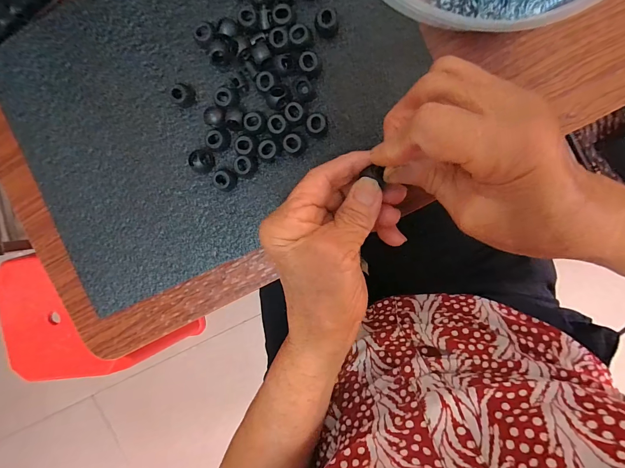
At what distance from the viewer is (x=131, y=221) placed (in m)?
0.274

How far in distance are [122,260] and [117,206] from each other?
4.6cm

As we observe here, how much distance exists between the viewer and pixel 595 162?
41.8 cm

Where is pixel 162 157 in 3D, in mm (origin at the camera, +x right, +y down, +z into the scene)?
(-125, -63, 267)

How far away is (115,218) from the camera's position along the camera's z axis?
0.903 feet

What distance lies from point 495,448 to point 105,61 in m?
0.404

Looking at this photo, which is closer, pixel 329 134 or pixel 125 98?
pixel 329 134

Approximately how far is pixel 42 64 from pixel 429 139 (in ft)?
1.078

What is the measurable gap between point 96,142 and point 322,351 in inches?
10.08

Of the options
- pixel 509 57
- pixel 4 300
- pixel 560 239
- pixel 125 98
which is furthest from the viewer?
pixel 4 300

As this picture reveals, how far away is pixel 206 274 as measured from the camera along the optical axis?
0.280 meters

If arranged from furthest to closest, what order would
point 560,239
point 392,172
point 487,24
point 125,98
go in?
point 125,98
point 487,24
point 392,172
point 560,239

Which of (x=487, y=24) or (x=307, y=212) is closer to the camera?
(x=307, y=212)

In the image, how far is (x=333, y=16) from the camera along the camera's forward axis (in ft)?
0.744

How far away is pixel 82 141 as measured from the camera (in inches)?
10.88

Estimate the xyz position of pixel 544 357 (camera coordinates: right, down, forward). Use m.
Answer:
(0.192, 0.102, 0.267)

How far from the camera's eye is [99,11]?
0.874ft

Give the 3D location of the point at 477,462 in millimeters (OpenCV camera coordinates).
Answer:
(101, 140, 197)

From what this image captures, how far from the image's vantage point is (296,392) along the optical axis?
0.697 feet

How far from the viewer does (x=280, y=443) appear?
0.775ft

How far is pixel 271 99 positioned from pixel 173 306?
195 mm

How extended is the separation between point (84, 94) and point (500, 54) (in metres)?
0.334

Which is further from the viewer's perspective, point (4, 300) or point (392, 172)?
point (4, 300)
